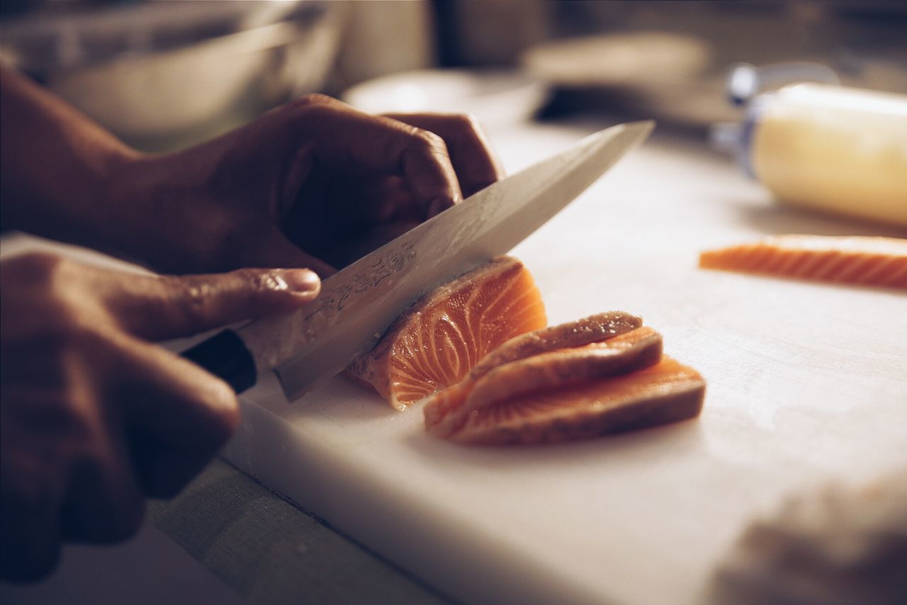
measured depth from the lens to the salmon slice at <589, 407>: 44.6 centimeters
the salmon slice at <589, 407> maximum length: 9.6 centimeters
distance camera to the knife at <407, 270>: 49.6 centimeters
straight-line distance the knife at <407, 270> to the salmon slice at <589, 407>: 9.9 centimeters
